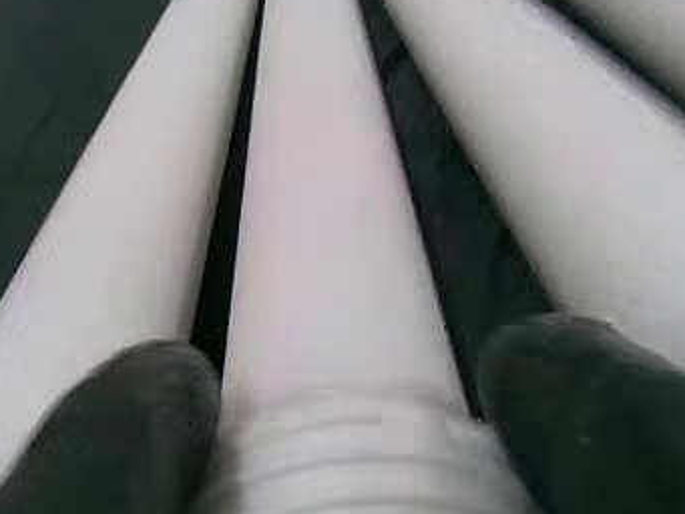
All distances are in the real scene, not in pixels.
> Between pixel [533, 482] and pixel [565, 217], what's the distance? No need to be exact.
Just about 0.07 m.
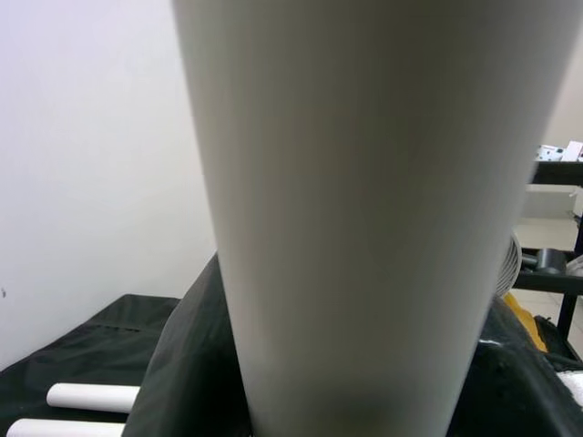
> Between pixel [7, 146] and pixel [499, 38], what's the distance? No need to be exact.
Just about 0.59 m.
